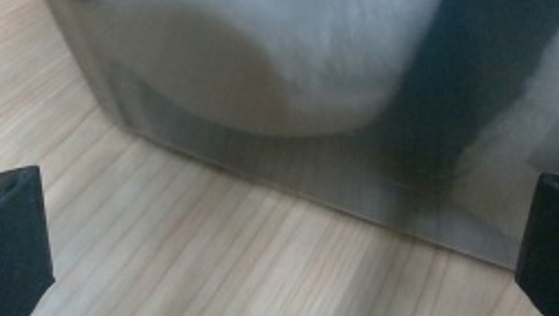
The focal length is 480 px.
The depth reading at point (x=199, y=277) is 13.1 cm.
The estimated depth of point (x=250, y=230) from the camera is 14.0 cm.
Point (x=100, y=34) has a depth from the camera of 10.0 cm.
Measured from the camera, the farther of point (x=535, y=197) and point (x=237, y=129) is point (x=237, y=129).
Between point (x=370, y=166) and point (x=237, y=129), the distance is 3.2 cm.
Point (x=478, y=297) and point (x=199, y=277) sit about 7.8 cm from each other.
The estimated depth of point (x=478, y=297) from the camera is 13.8 cm.
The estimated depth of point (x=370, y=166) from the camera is 10.9 cm.
